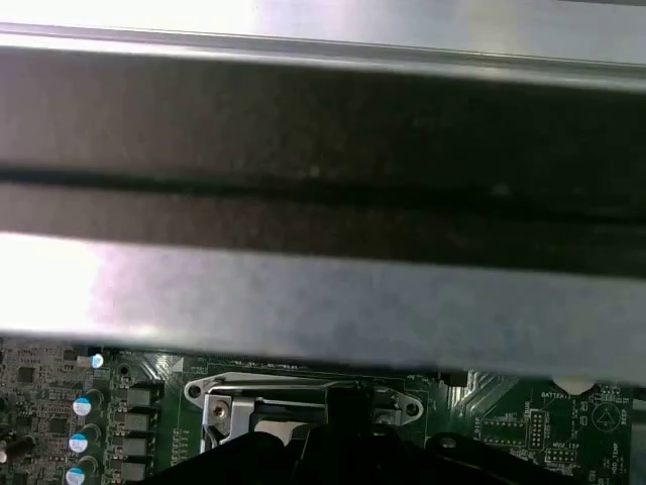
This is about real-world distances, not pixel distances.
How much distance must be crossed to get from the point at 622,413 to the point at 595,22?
0.610ft

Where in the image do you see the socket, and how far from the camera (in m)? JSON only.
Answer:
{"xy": [304, 399], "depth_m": 0.171}

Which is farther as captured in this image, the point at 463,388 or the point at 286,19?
the point at 286,19

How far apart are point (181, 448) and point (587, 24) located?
0.913ft

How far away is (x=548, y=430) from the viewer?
17.3cm

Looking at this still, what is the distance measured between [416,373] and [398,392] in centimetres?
1.1

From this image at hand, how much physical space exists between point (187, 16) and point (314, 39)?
0.064m

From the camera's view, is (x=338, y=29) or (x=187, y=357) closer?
(x=187, y=357)

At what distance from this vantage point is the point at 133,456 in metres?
0.170

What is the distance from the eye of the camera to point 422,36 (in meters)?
0.198

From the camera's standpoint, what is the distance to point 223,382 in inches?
6.78

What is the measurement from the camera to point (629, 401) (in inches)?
6.82

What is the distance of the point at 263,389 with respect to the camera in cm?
17.1

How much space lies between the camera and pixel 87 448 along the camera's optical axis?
167mm

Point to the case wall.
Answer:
(323,284)

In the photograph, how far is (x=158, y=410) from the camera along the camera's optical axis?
174 millimetres

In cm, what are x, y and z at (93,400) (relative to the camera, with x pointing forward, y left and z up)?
(16.9, 9.8, -6.5)

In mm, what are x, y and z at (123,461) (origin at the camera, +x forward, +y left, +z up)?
(169, 85, -91)
